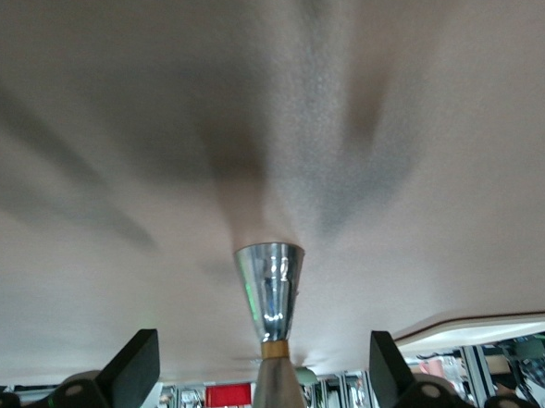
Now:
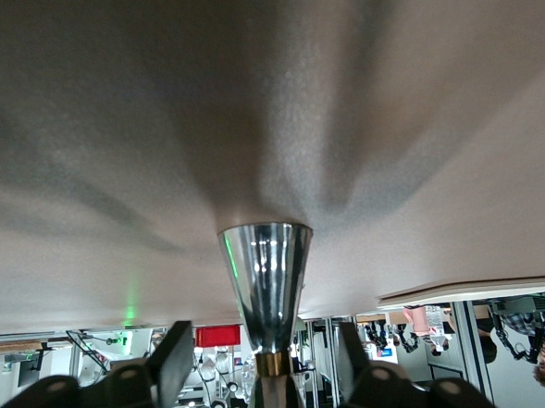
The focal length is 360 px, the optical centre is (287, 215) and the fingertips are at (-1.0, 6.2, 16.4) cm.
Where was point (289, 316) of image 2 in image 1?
[287, 316]
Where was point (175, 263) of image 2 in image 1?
[195, 286]
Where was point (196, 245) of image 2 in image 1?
[214, 265]
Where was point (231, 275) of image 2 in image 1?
[244, 290]
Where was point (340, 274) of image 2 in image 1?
[343, 303]
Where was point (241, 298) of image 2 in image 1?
[250, 308]
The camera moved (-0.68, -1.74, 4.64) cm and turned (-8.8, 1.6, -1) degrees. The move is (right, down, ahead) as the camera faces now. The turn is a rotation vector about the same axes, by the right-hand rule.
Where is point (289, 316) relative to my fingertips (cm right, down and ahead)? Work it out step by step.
Match in image 1: (287, 316)
Lens distortion: small
Corrected for the turn = (287, 316) rotated by (8.8, -1.6, 1) degrees = (276, 258)
Disparity in y = 258 - 316 = -58 px
Pixels from centre = 258 - 215 = 43 px
Depth = (focal length × move down - pixels from centre × move ahead) / disparity = (360 × (-1.74) - 43 × 4.64) / (-58) = (-626.4 - 199.52) / (-58) = -825.92 / (-58) = 14.2 cm
Right of the camera = (x - centre x) × depth / focal length = (289 - 287) × 14.2 / 360 = 0.1 cm
Down from the camera = (y - centre y) × depth / focal length = (316 - 215) × 14.2 / 360 = 4.0 cm
From the fingertips = (right, down, depth) - fingertips = (0.1, 4.0, 14.2) - (-1.0, 6.2, 16.4) = (1.1, -2.2, -2.2) cm
Between the fingers? no
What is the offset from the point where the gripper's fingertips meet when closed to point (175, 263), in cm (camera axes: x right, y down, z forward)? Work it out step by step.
Match in image 1: (195, 286)
Lens distortion: small
Corrected for the turn = (195, 286) rotated by (8.8, -1.6, 1) degrees = (185, 228)
Disparity in y = 228 - 263 = -35 px
Pixels from centre = 228 - 215 = 13 px
Depth = (focal length × move down - pixels from centre × move ahead) / disparity = (360 × (-1.74) - 13 × 4.64) / (-35) = (-626.4 - 60.32) / (-35) = -686.72 / (-35) = 19.6 cm
Right of the camera = (x - centre x) × depth / focal length = (175 - 287) × 19.6 / 360 = -6.1 cm
Down from the camera = (y - centre y) × depth / focal length = (263 - 215) × 19.6 / 360 = 2.6 cm
From the fingertips = (right, down, depth) - fingertips = (-6.1, 2.6, 19.6) - (-1.0, 6.2, 16.4) = (-5.1, -3.6, 3.2) cm
Between the fingers? no
